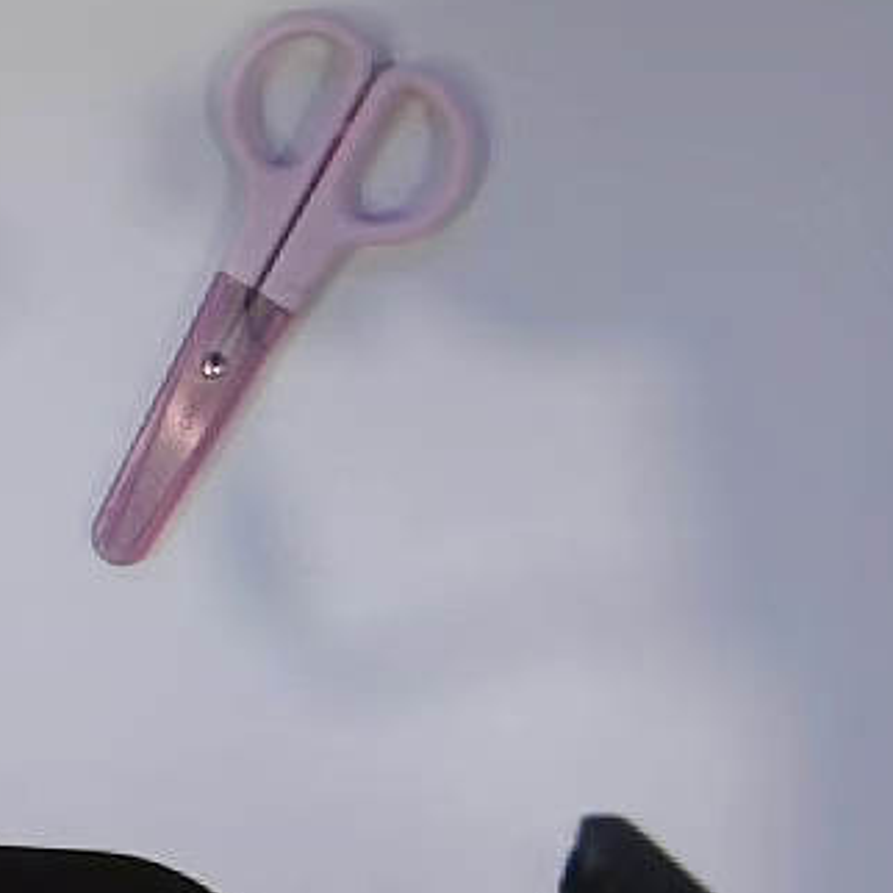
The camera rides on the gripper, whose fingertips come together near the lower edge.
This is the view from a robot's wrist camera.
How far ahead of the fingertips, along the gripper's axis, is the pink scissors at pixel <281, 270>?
approx. 18.3 cm

